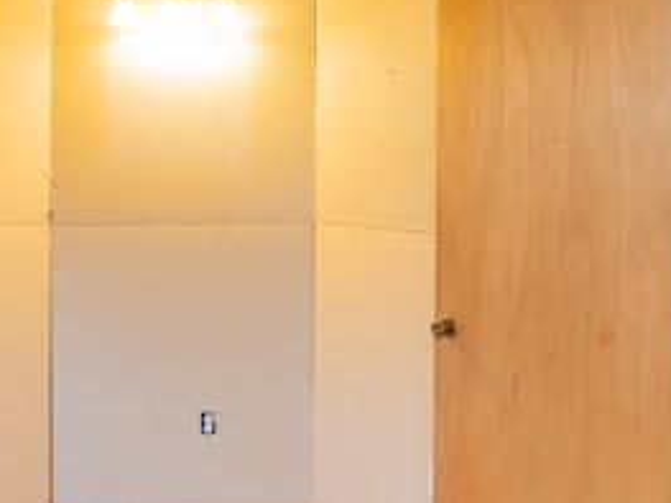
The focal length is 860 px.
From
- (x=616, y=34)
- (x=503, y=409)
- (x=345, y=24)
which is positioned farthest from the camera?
(x=345, y=24)

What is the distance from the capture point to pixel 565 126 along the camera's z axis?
2261mm

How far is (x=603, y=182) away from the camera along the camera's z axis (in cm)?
219

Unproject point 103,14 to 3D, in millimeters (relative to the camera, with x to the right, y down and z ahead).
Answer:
(-910, -943, 3404)

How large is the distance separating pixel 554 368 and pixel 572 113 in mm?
701

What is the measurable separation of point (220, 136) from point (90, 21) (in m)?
0.68

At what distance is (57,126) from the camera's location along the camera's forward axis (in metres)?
3.46

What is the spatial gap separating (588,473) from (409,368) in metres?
0.83

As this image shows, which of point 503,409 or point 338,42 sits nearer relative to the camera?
point 503,409

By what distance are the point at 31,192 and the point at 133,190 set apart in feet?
1.26

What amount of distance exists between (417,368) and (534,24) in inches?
49.2

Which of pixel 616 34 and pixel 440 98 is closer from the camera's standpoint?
pixel 616 34

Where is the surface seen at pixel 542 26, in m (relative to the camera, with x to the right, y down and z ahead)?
(0.57, -0.62, 2.28)

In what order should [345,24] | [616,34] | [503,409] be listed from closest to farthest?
[616,34] < [503,409] < [345,24]

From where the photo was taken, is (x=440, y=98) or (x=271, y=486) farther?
(x=271, y=486)

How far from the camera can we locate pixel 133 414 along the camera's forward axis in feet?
11.7

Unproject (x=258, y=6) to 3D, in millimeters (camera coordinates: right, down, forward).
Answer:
(-299, -977, 3371)

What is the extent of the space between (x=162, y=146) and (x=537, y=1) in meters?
1.72

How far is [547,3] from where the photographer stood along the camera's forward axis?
2.26 m

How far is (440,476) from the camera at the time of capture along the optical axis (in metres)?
2.76

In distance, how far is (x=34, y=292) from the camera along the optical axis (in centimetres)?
350

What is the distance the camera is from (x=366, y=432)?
3.23 metres

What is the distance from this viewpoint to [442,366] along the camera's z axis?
8.91ft
